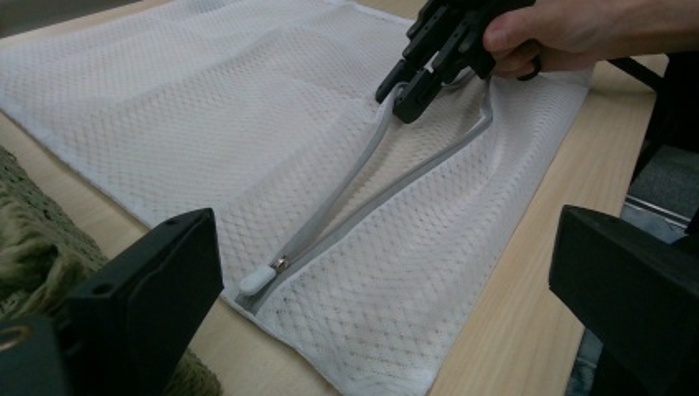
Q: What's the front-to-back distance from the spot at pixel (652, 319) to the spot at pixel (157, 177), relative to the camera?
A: 18.5 cm
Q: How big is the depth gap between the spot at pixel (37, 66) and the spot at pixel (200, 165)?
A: 8.6 cm
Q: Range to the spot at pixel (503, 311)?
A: 19.0 cm
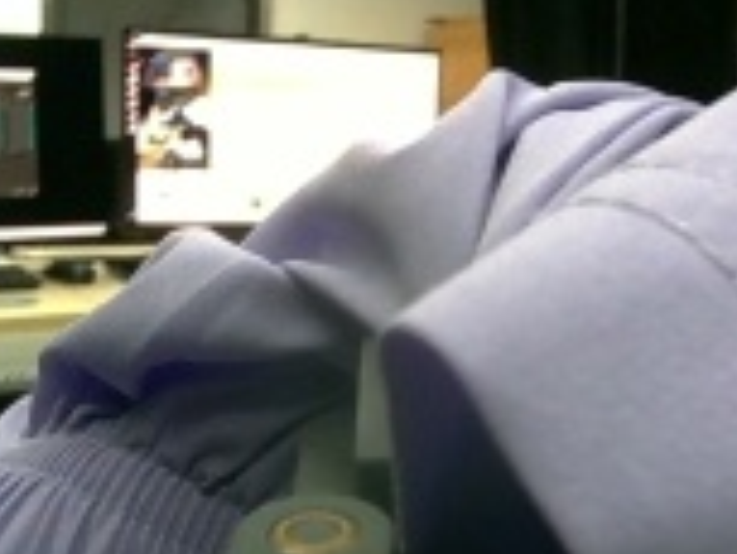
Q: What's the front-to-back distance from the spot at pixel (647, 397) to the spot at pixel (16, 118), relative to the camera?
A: 169.7 cm
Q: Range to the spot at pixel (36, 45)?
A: 176.1 cm
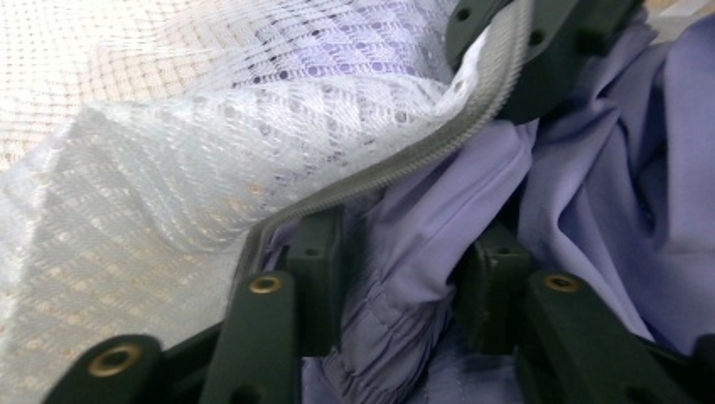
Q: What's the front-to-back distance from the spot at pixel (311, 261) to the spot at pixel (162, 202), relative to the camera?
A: 2.0 cm
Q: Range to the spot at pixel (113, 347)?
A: 5.7 cm
